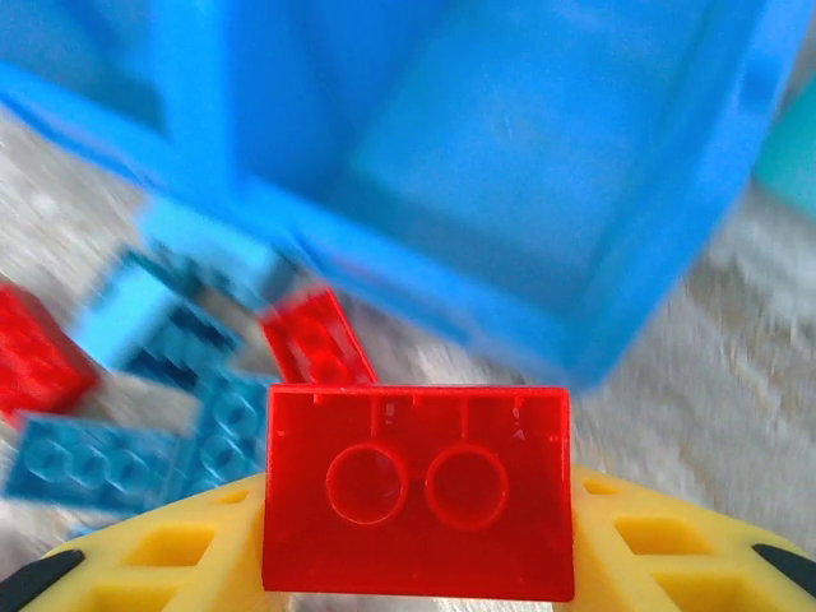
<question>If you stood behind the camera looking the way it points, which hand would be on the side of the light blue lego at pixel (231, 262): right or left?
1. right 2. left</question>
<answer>2.</answer>
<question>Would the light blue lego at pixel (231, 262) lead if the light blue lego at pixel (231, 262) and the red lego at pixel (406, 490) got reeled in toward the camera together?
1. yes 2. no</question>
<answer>2.</answer>
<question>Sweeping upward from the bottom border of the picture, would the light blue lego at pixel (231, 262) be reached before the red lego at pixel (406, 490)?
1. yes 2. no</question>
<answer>2.</answer>
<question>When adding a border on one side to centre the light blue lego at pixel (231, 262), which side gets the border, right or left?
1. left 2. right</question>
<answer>1.</answer>
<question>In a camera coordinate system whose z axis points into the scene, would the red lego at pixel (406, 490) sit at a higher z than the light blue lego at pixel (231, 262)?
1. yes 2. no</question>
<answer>2.</answer>
